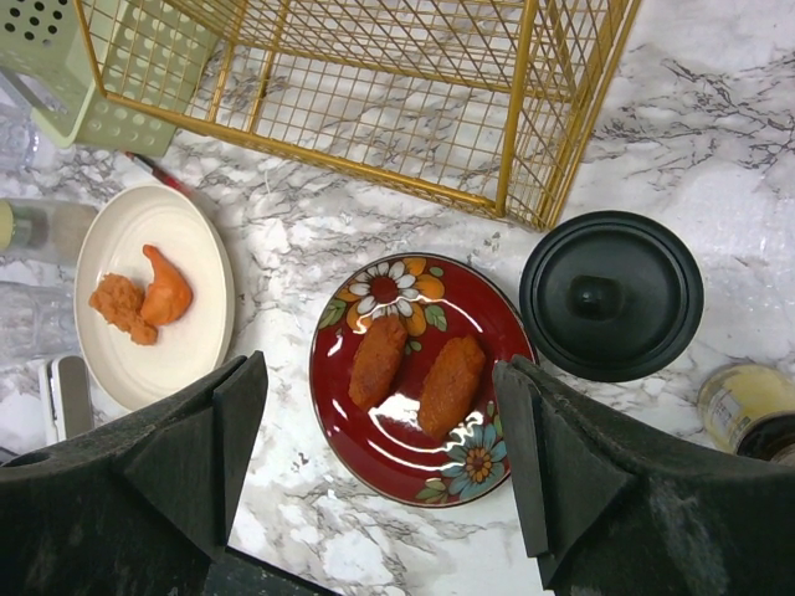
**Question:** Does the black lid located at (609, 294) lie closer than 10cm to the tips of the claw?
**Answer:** yes

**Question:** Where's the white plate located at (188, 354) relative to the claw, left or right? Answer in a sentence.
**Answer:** Horizontally, the white plate located at (188, 354) is offset from the gripper to the left.

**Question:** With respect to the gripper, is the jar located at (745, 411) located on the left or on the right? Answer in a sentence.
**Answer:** For alignment with the jar located at (745, 411), the direction of travel is right.

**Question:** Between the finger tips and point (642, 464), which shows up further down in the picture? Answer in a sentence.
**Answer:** In the picture, point (642, 464) appears further down.

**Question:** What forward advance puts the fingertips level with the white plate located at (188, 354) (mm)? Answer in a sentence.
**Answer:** Along where the gripper points, the separation between its tips and the white plate located at (188, 354) is 158mm.

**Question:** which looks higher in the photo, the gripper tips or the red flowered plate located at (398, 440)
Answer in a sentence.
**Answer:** In the photo, the gripper tips appear higher than the red flowered plate located at (398, 440).

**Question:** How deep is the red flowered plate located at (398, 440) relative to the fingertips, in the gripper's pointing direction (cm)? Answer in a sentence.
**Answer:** The axial distance from the jaws to the red flowered plate located at (398, 440) is 5.6cm.

